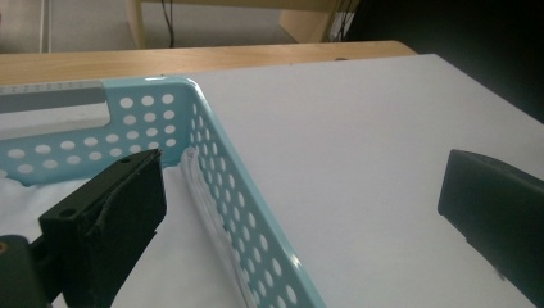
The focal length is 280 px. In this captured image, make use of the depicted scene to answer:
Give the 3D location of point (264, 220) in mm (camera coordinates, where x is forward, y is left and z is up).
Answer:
(151, 4, -36)

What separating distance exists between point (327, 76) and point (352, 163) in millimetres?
195

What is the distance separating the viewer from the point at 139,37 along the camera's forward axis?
1.52 metres

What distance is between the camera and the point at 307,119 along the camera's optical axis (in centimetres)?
35.9

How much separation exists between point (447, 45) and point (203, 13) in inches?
69.19

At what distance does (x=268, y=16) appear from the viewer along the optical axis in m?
2.37

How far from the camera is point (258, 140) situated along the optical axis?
1.031ft

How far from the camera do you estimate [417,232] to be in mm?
273

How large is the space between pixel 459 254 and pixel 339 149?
157 mm

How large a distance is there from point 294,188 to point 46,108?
0.21 m

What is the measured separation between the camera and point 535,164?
16.13 inches

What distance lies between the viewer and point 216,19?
2093mm

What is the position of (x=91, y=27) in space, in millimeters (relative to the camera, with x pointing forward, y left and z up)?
(1734, 1134, 796)

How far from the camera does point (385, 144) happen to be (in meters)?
0.36

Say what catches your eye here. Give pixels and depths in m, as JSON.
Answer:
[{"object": "white material", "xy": [186, 256], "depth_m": 0.202}, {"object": "basket wall", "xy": [231, 186], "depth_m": 0.183}]

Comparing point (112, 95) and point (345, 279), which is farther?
point (345, 279)

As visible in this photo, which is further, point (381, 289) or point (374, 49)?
point (374, 49)

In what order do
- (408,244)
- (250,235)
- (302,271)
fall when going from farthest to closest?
1. (408,244)
2. (250,235)
3. (302,271)
